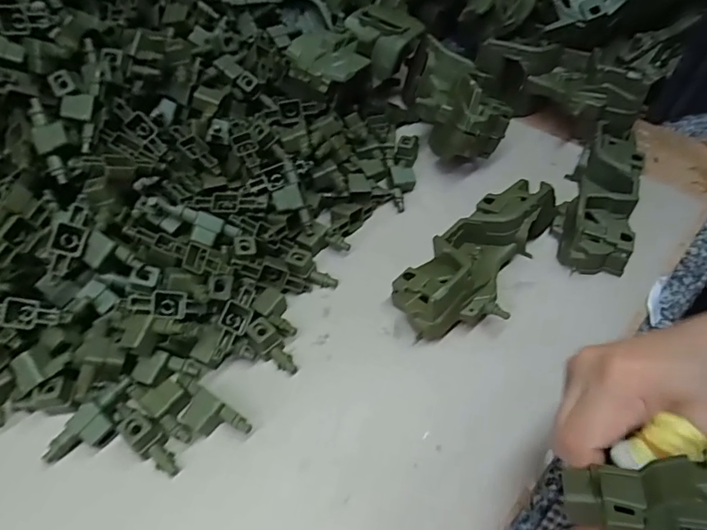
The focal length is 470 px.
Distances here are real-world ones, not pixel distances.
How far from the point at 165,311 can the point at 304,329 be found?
105 millimetres

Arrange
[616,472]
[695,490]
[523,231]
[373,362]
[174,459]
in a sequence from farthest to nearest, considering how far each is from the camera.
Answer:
[523,231], [373,362], [174,459], [616,472], [695,490]

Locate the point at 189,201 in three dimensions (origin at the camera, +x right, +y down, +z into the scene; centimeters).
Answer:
(-14.0, -5.4, 40.4)

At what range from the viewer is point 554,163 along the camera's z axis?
0.495 m

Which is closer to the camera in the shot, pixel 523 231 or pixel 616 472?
pixel 616 472

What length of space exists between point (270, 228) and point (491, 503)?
0.858ft

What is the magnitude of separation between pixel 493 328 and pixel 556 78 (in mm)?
308

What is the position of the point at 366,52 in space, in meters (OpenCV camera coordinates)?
(0.014, -0.219, 0.483)

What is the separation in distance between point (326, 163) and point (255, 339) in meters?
0.184

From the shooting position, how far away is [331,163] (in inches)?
17.40

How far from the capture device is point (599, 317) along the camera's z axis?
374 millimetres

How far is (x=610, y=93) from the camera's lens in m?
0.457

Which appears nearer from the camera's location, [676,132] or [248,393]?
[248,393]

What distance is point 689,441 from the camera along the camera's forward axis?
0.662ft

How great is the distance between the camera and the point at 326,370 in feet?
1.139

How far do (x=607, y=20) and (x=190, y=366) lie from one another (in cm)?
51.1

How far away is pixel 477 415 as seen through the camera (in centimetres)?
31.9

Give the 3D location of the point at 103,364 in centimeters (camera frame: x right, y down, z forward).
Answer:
(-17.2, 6.8, 32.7)

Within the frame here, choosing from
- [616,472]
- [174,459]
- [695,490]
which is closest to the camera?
[695,490]

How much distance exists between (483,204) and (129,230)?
11.61 inches

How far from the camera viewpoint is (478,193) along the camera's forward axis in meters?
0.482

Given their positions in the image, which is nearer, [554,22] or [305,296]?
[305,296]

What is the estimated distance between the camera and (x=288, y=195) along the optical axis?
0.398 metres
